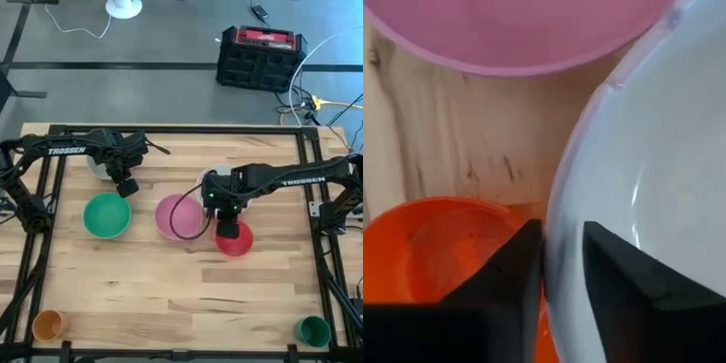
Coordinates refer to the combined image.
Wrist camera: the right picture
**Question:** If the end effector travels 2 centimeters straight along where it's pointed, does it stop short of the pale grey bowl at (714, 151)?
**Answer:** yes

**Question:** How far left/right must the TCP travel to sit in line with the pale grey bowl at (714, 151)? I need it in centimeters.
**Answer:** 6.5 centimeters to the right

